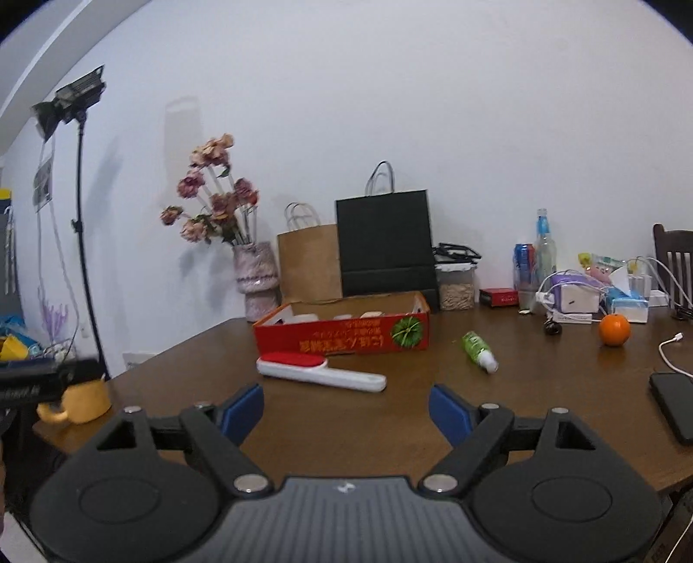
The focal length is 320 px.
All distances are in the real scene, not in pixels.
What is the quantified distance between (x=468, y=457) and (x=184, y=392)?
526 mm

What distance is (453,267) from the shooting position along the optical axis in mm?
788

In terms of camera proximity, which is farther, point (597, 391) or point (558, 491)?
point (597, 391)

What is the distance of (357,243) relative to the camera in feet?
2.754

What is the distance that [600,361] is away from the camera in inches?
15.24

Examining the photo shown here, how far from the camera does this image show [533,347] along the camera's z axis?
49.2 cm

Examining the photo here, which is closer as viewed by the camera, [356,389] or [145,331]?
[356,389]

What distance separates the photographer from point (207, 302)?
112.3cm

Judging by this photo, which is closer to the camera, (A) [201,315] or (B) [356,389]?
(B) [356,389]

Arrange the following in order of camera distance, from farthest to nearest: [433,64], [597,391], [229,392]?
[433,64] → [229,392] → [597,391]

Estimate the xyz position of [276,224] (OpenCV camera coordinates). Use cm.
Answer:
(-22.9, -28.3, 98.8)

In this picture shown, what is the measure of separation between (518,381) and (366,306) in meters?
0.451

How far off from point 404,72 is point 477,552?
42.68 inches

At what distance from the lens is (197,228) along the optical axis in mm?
835

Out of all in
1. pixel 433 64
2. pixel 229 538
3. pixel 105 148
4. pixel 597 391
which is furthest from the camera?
pixel 105 148

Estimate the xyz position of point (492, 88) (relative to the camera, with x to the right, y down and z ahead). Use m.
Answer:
(0.436, -0.680, 0.728)

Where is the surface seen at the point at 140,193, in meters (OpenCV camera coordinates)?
(-0.884, -0.504, 1.091)

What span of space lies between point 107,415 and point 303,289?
650mm

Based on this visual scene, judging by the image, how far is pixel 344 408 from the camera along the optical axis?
0.396 m

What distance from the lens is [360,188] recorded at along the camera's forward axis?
903 millimetres

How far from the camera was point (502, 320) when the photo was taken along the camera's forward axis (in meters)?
0.673

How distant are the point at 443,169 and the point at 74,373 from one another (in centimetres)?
93.6

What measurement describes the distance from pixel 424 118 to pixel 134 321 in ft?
4.677
